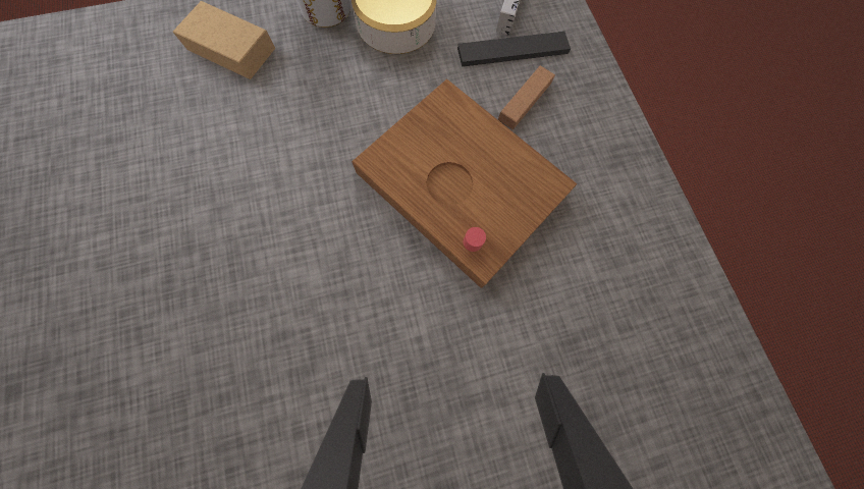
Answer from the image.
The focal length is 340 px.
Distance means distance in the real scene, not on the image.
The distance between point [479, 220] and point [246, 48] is 28.0 centimeters.
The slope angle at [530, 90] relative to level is 0 deg.
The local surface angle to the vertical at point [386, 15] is 90 deg.
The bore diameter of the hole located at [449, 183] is 4.1 centimeters.
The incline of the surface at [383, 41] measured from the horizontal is 90 deg.
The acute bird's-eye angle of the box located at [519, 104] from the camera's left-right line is 52 deg.
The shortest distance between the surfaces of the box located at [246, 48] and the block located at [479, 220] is 15.2 centimeters.
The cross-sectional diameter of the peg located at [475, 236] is 1.6 centimeters.
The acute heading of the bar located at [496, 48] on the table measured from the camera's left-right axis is 10 deg.
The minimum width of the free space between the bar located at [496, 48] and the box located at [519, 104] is 2.1 centimeters.
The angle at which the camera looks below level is 74 deg.
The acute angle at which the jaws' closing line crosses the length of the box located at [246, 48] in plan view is 28 deg.
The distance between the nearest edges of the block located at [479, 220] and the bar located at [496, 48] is 3.9 centimeters.
